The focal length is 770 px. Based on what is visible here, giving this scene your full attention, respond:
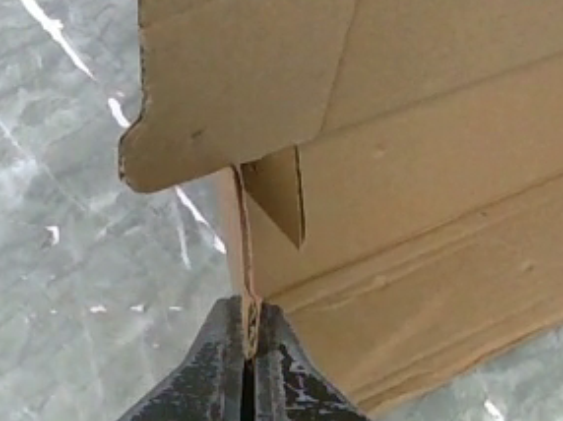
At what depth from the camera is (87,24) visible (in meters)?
0.285

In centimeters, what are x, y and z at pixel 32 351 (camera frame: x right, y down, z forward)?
(-7.3, 4.1, 22.3)

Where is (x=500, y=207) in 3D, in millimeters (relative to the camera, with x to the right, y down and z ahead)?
(71, -1, 251)

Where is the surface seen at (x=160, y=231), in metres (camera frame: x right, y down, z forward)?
(-0.039, 0.007, 0.248)

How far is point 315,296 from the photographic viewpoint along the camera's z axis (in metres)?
0.226

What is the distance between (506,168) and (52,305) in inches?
5.76

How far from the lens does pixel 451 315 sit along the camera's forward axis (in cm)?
23.9

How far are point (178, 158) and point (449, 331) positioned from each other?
0.402ft

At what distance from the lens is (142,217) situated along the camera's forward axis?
0.250 meters

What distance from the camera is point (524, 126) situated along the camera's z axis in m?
0.236

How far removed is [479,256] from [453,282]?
0.012 metres

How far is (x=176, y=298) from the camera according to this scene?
0.780 feet

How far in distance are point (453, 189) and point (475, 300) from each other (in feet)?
0.118

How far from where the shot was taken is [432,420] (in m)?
0.230

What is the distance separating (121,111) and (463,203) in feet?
0.394

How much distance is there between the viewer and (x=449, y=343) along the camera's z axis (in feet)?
0.781

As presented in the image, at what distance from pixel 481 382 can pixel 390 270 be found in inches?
1.79

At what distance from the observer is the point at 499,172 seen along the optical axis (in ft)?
0.792
